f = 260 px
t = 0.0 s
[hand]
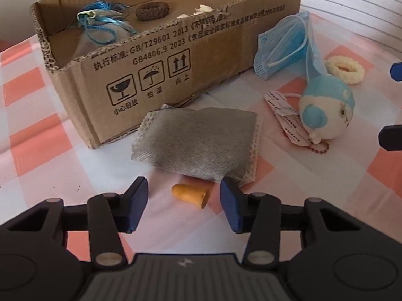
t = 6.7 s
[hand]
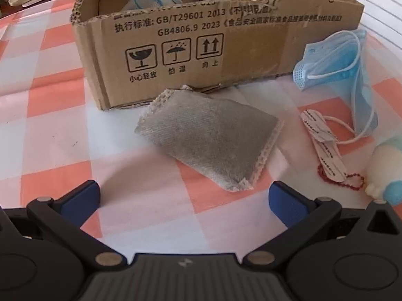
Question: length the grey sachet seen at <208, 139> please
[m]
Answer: 0.091 m

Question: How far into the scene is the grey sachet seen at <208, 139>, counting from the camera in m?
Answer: 0.158 m

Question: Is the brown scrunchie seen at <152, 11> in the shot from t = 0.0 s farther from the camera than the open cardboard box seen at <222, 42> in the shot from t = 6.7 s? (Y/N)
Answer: Y

